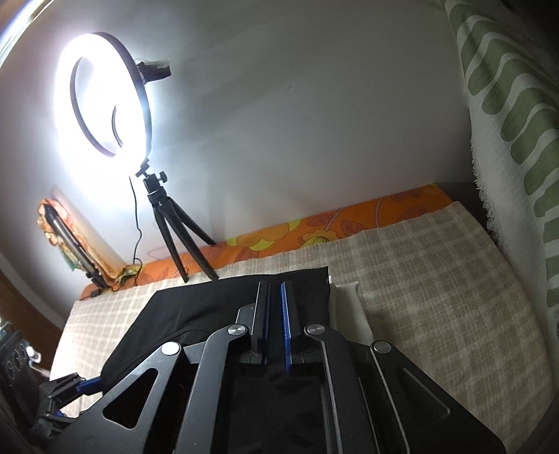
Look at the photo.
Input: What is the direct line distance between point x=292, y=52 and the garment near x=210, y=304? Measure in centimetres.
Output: 33.5 cm
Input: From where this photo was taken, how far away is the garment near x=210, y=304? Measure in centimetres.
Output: 20.9 cm
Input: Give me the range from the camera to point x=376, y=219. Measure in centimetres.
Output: 33.9 cm
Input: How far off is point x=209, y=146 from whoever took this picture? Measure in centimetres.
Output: 30.9 cm
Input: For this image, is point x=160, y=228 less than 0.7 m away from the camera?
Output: yes
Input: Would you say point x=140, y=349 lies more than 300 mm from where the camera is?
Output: no
